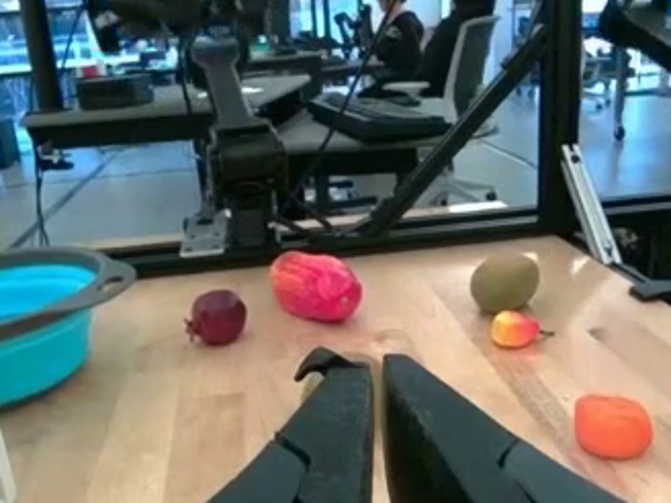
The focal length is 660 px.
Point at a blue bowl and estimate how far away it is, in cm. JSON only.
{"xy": [39, 287], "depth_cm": 58.7}
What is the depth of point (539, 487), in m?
0.063
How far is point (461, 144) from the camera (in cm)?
74.2
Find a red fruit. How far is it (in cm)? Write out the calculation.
Location: (215, 324)
Edge pixels: (191, 317), (246, 317)
Size in pixels = 246 - 191 = 55 px
Real size ≈ 4.7 cm
Distance from the camera = focal length * real size / size in pixels = 660 * 4.7 / 55 = 56.4 cm
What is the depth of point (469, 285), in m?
0.597
